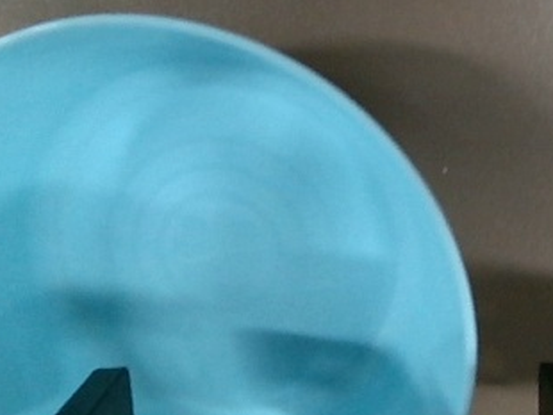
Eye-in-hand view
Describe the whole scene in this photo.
A light blue, round dish fills most of the view, seen from above and slightly blurred. It rests on a brownish-grey surface with shadows falling across it. Dark gripper tips poke in near the bottom left corner and the right edge.

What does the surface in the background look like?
It is a plain, brownish-grey surface with soft shadows across it.

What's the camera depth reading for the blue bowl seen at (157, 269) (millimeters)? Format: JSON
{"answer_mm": 182}

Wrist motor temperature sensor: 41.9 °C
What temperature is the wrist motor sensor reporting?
The wrist motor sensor reports 41.9 °C.

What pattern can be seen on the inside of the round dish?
Faint concentric rings

